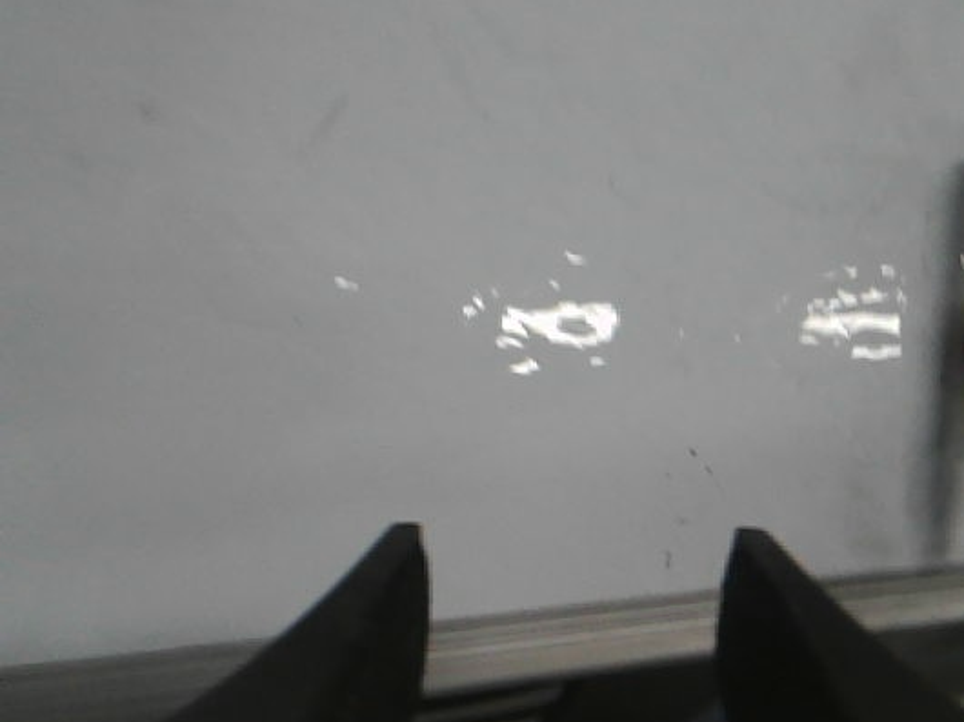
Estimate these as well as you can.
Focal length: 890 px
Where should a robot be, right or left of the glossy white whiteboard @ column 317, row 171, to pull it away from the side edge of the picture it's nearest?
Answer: right
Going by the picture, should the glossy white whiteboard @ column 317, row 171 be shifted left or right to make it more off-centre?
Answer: left
